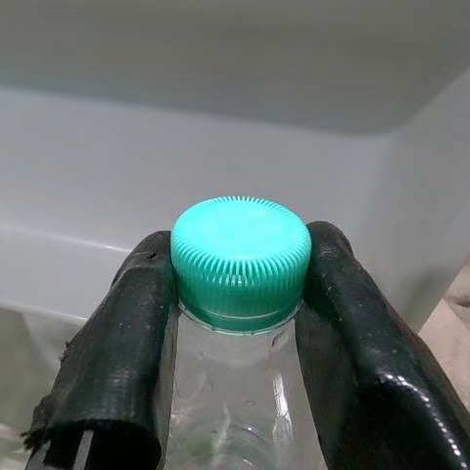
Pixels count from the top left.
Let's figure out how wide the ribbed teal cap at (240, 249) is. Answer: 2.7 centimetres
